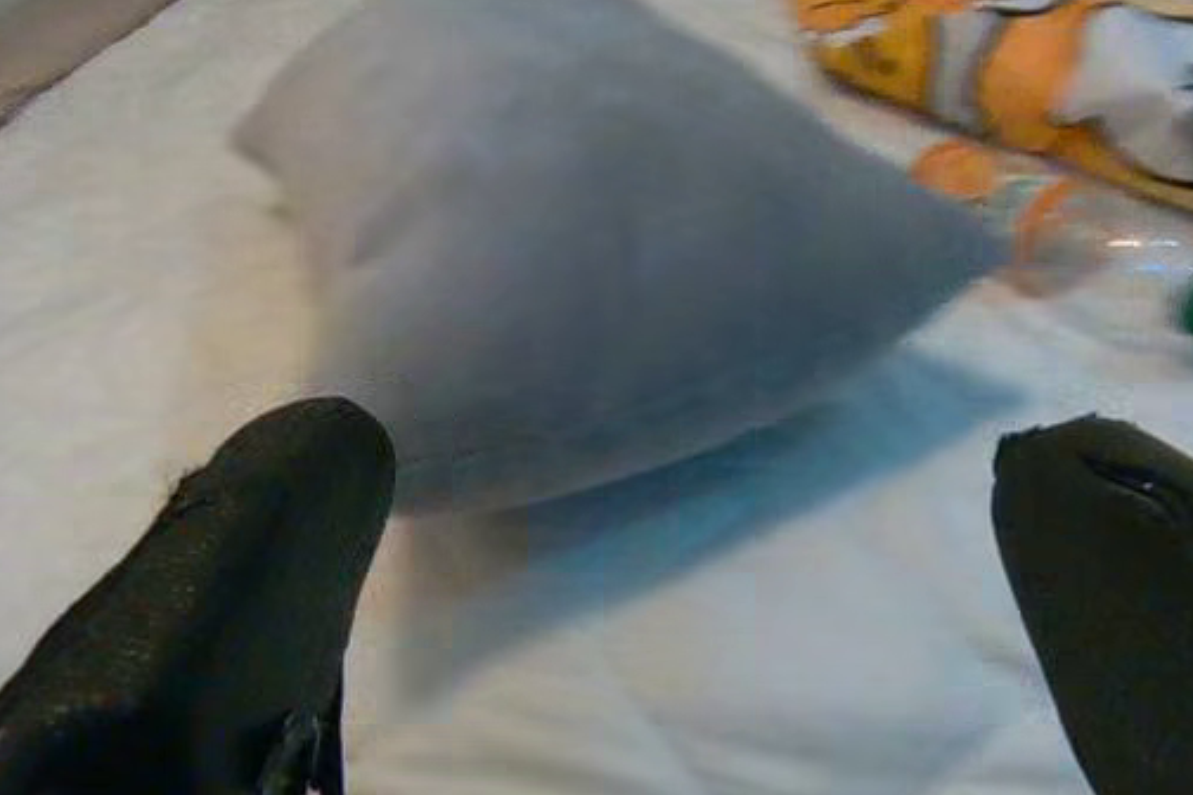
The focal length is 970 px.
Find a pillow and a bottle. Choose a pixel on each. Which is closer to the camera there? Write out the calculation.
Pillow: at (595, 254), depth ≈ 30.3 cm
Bottle: at (1137, 287), depth ≈ 41.4 cm
Comparison: 30.3 < 41.4
Answer: pillow
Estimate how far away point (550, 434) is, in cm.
30.6
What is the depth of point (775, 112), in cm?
34.0
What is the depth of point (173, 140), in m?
0.771
